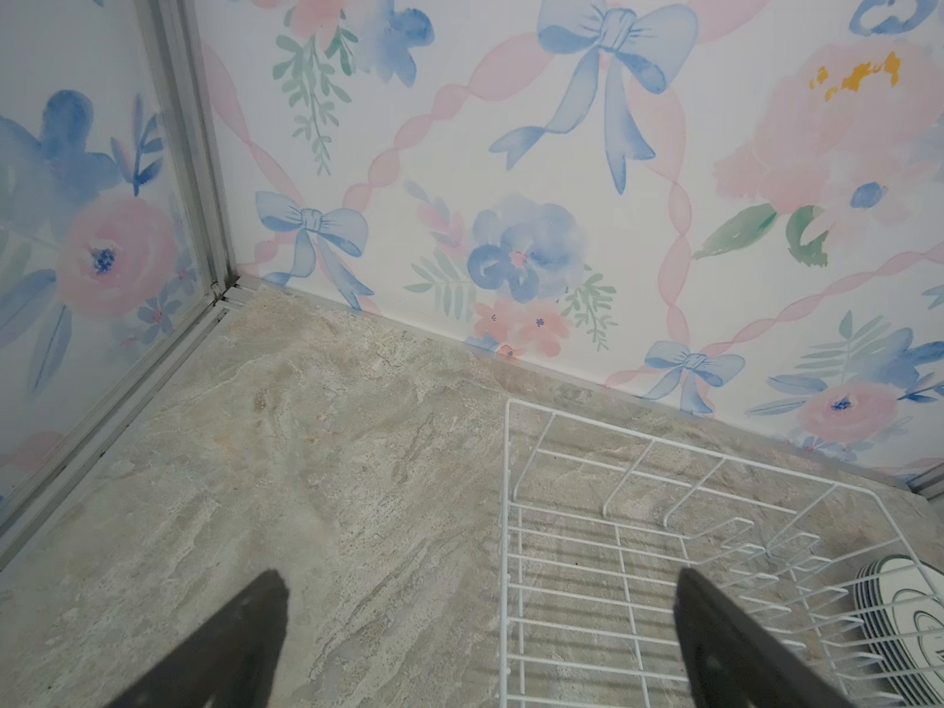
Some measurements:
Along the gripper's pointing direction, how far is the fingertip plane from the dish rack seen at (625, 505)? 29.6 cm
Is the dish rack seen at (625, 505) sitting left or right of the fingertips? right
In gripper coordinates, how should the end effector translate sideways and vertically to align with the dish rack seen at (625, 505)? right 18.1 cm and down 27.3 cm
